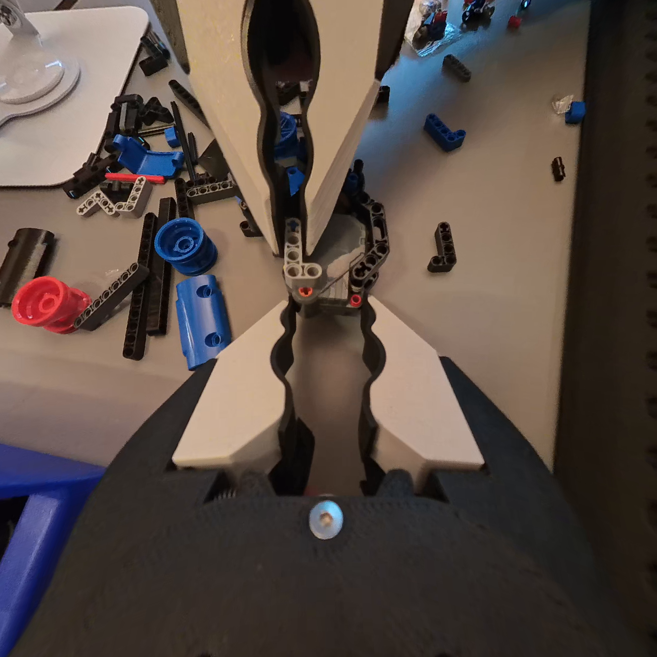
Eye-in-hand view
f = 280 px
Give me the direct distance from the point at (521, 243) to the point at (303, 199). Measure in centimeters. 14.7
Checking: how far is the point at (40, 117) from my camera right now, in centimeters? 23.5
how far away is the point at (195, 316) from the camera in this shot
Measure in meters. 0.162
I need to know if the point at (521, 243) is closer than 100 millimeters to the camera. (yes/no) No
